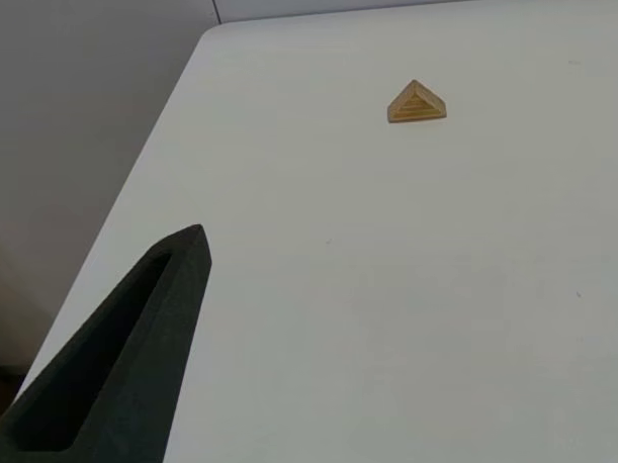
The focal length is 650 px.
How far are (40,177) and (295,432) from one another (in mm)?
706

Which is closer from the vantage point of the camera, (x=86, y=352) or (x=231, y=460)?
(x=86, y=352)

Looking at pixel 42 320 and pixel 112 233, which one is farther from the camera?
pixel 42 320

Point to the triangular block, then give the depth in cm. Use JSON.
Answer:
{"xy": [416, 104], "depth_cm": 52.5}

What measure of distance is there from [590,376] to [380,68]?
374 millimetres

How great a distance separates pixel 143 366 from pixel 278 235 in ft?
1.20

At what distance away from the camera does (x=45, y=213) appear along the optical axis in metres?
0.97

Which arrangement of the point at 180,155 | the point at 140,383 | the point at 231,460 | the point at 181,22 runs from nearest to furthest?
1. the point at 140,383
2. the point at 231,460
3. the point at 180,155
4. the point at 181,22

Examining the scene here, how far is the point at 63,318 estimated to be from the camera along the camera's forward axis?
1.421ft

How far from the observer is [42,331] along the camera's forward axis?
50.07 inches

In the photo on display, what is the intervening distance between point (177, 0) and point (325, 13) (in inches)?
6.15

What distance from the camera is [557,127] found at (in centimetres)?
48.7

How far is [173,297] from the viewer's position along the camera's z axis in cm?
10.1

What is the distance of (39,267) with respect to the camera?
3.441ft

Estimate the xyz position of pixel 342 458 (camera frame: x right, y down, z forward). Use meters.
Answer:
(0.017, 0.111, 0.315)

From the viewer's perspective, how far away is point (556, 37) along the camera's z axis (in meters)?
0.60

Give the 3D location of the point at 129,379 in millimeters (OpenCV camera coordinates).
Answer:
(-22, 19, 85)

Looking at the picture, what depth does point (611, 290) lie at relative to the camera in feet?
1.17
